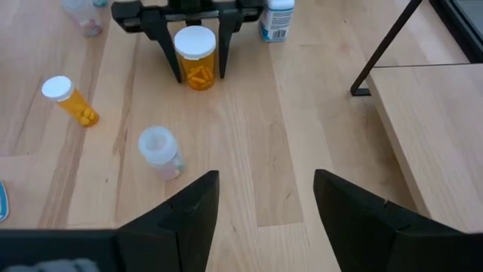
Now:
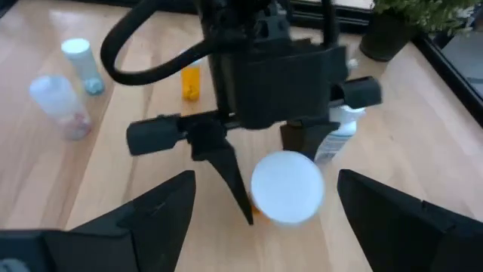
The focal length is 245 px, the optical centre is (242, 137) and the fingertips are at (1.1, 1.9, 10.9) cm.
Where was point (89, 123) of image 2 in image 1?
[100, 25]
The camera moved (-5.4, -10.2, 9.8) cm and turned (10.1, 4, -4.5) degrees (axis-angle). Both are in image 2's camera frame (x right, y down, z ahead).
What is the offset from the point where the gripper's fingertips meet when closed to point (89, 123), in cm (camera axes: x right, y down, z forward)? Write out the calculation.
In image 1: (100, 25)
Lens distortion: small
With the camera's turn undone = (100, 25) rotated by (-10.1, -4, 4.5) degrees = (94, 59)
Shift in y = 59 - 123 = -64 px
Pixels from centre = 59 - 137 = -78 px
Depth = (focal length * move down - pixels from centre * move ahead) / shift = (245 * (-10.2) - (-78) * 9.8) / (-64) = (-2499 - (-764.4)) / (-64) = -1734.6 / (-64) = 27.1 cm
Right of the camera: about -17.1 cm
Down from the camera: about -1.5 cm
From the fingertips = (right, down, depth) - fingertips = (-17.1, -1.5, 27.1) - (1.1, 1.9, 10.9) = (-18.2, -3.4, 16.2) cm
If I closed now, would that point be between the fingertips? no
